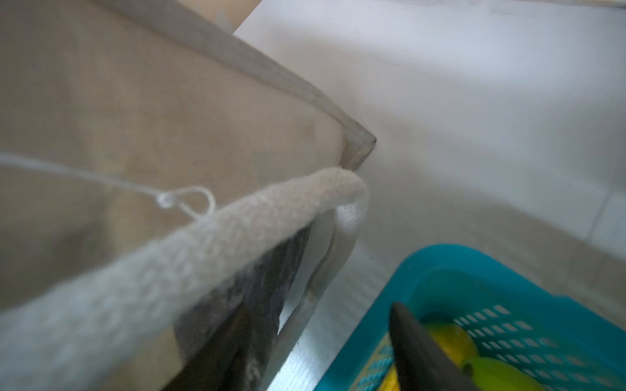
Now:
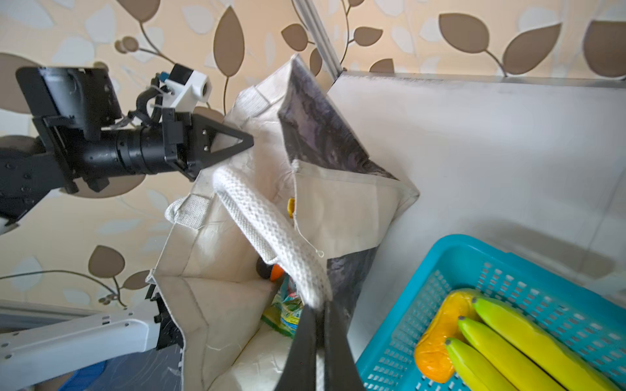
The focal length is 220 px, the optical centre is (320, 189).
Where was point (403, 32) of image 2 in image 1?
out of view
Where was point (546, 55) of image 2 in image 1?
out of view
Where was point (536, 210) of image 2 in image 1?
[534, 185]
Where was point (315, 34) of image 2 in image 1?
out of view
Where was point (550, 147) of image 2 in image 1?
[557, 91]
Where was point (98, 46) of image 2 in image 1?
out of view
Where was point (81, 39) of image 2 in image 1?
out of view
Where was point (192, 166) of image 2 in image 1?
moved
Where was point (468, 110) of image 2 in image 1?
[447, 34]
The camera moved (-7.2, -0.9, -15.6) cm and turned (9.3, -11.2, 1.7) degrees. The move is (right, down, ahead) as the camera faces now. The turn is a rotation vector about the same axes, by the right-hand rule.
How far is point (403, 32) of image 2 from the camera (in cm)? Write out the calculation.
In image 1: out of view, so can't triangulate
Depth: about 54.9 cm
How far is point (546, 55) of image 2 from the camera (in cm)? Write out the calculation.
In image 1: out of view, so can't triangulate
Depth: about 40.3 cm
